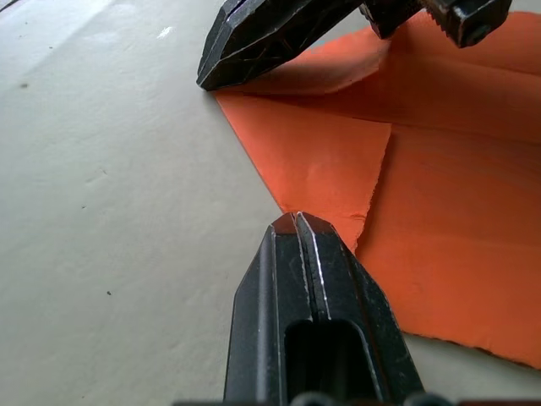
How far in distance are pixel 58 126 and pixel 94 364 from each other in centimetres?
9.3

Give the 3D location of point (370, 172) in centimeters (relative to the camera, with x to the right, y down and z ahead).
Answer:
(3.2, -0.9, 10.9)

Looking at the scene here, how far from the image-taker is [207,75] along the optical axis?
12.9 cm

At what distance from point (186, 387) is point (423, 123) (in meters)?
0.113

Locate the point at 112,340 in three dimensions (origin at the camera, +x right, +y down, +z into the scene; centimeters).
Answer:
(-4.0, 3.6, 8.5)

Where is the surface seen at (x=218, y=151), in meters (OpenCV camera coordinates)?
(-0.018, -0.017, 0.119)

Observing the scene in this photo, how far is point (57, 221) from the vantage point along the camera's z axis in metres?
0.106

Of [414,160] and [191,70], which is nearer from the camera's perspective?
[414,160]

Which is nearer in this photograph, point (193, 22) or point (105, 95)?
point (105, 95)

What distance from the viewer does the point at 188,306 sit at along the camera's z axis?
89 mm

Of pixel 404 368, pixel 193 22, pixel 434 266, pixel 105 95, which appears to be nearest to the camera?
pixel 404 368

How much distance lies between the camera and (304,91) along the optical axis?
135 millimetres

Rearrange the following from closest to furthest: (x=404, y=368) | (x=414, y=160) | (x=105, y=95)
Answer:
(x=404, y=368), (x=414, y=160), (x=105, y=95)

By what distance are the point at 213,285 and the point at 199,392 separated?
0.086 ft

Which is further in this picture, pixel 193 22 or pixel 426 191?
pixel 193 22

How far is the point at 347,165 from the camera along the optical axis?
0.111m

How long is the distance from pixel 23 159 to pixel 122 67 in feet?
0.189

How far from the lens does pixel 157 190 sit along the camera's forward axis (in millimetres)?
111

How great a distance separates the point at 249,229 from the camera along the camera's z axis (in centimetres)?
10.2

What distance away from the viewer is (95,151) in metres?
0.122

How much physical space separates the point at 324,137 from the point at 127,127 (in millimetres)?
75

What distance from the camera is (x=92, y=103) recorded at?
13.6cm

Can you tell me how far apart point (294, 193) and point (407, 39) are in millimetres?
97
